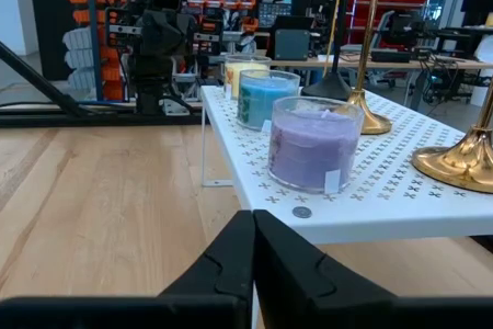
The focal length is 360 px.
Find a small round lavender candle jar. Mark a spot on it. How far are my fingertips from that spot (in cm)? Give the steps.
Where the fingertips would meet: pixel (250, 224), depth ≈ 10.9 cm
Small round lavender candle jar: pixel (316, 129), depth ≈ 18.5 cm
Ahead = object depth - fingertip depth = 18.5 - 10.9 = 7.6 cm
Right of the fingertips ≈ 4.2 cm
Down from the fingertips ≈ -3.6 cm
Total distance = √(ahead² + right² + down²) = √(7.6² + 4.2² + (-3.6)²) = 9.4 cm
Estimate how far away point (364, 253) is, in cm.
38.8
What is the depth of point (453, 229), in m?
0.182
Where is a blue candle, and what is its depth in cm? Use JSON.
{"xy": [266, 86], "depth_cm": 28.5}
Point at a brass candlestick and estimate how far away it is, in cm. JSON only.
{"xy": [467, 166], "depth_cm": 21.5}
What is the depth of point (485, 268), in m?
0.380
